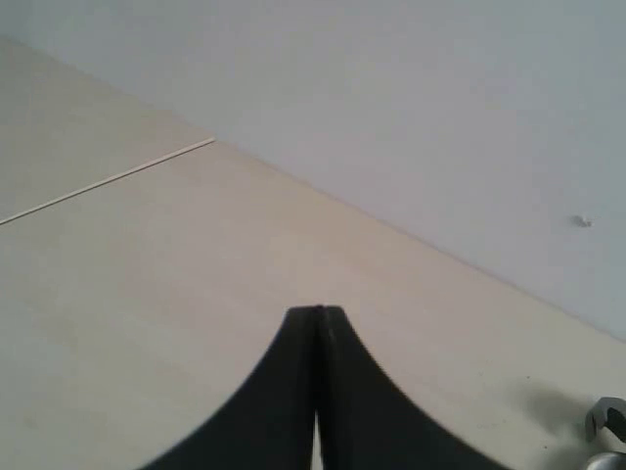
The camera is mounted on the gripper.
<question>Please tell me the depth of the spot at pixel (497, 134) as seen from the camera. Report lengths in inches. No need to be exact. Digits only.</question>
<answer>23</answer>
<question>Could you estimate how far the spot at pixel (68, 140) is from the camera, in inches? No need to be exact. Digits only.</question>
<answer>24</answer>
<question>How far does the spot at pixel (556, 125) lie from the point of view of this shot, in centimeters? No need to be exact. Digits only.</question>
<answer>57</answer>
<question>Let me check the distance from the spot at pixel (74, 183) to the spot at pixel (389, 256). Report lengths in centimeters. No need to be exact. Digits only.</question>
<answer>38</answer>
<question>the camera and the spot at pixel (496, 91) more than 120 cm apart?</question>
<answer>No.</answer>
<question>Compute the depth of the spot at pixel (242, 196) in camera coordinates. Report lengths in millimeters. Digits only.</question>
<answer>626</answer>
